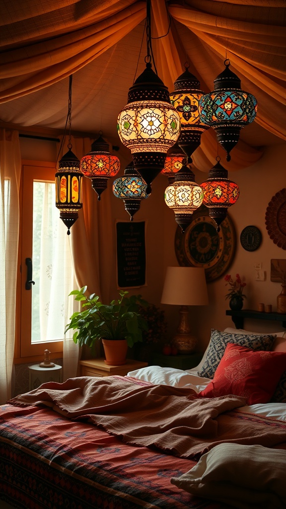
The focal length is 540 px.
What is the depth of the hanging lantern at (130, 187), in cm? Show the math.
Edges: (132, 161), (131, 220)
Physical size ≈ 36.3 cm
Apparent size = √((132 - 131)² + (220 - 161)²) = 59 px
Depth = focal length × physical size / apparent size = 540 × 36.3 / 59 = 332.2 cm
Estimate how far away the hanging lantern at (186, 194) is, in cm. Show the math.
Edges: (186, 165), (182, 231)
Physical size ≈ 38.4 cm
Apparent size = √((186 - 182)² + (231 - 165)²) = 66 px
Depth = focal length × physical size / apparent size = 540 × 38.4 / 66 = 314.2 cm
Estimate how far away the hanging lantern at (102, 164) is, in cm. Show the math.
Edges: (100, 135), (98, 200)
Physical size ≈ 38.9 cm
Apparent size = √((100 - 98)² + (200 - 135)²) = 65 px
Depth = focal length × physical size / apparent size = 540 × 38.9 / 65 = 323.2 cm
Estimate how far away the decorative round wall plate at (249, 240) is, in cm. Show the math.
Edges: (251, 225), (251, 252)
Physical size ≈ 24.9 cm
Apparent size = 252 - 225 = 27 px
Depth = focal length × physical size / apparent size = 540 × 24.9 / 27 = 498.0 cm
